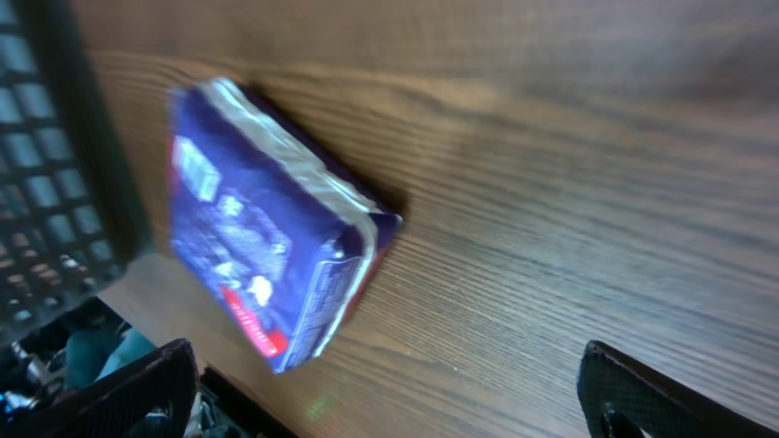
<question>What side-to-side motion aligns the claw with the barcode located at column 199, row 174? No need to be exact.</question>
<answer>10 cm to the left.</answer>
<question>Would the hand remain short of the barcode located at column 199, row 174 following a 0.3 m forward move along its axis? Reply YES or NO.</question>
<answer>NO.</answer>
